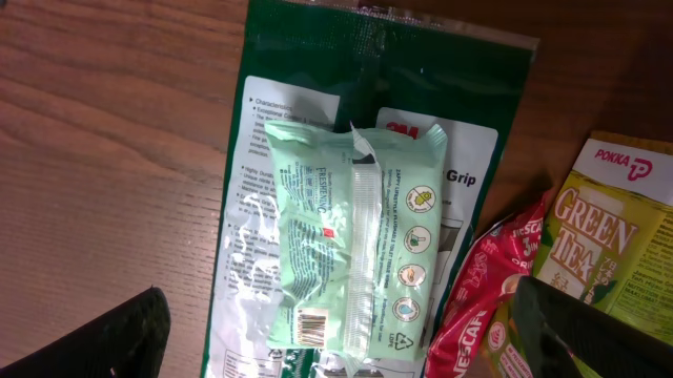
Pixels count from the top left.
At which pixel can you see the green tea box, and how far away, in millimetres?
[615, 231], 132 mm
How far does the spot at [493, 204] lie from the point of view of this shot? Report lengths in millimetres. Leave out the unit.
179
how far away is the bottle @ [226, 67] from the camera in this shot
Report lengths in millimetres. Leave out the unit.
No bottle in view.
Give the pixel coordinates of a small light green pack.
[342, 242]
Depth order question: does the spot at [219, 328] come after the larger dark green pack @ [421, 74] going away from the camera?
Yes.
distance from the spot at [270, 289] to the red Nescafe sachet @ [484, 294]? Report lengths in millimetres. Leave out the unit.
115
